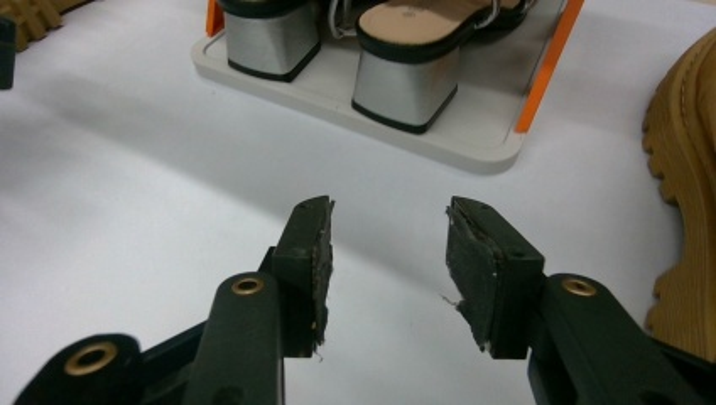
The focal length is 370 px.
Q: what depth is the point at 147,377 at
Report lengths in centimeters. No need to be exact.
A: ~6 cm.
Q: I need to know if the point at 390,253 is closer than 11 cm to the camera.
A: No.
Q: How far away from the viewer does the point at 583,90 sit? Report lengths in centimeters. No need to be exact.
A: ~25 cm.
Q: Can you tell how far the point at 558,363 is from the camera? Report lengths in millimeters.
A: ~66 mm.
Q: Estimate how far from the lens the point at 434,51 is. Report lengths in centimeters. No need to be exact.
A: ~18 cm.
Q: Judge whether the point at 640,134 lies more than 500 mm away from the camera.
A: No.
